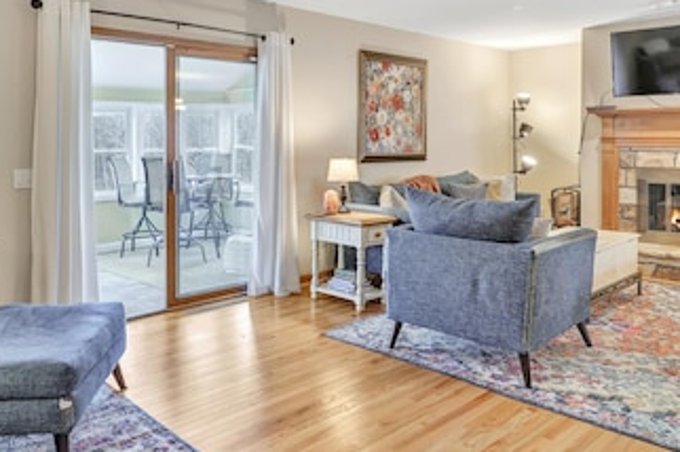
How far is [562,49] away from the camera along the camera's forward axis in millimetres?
6942

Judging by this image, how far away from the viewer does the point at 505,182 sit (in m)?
6.29

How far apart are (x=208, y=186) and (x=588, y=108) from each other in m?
3.83

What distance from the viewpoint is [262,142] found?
4715 mm

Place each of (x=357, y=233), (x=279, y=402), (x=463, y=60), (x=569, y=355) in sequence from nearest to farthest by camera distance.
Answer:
(x=279, y=402) → (x=569, y=355) → (x=357, y=233) → (x=463, y=60)

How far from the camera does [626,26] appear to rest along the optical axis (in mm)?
5710

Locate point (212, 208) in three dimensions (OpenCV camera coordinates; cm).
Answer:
(-101, -15, 476)

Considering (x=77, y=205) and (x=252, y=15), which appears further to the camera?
(x=252, y=15)

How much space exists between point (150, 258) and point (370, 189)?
194 centimetres

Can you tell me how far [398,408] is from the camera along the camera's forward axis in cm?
291

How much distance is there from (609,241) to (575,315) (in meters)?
1.34

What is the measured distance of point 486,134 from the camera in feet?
23.5

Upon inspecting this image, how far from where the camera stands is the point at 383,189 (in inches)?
204

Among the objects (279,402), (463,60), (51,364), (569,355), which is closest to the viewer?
(51,364)

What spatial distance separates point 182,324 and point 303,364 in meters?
1.14

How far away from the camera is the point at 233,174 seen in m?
4.84

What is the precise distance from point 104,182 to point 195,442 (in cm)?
216

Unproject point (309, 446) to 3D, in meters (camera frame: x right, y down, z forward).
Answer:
(-0.13, 0.90, 2.57)

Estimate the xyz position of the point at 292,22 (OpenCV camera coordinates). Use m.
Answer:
(-0.40, -1.72, 4.94)

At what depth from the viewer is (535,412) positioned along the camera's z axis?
2.86 meters

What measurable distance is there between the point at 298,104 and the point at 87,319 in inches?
115

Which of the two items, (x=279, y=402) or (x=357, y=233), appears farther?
(x=357, y=233)

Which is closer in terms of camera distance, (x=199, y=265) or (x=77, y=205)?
(x=77, y=205)
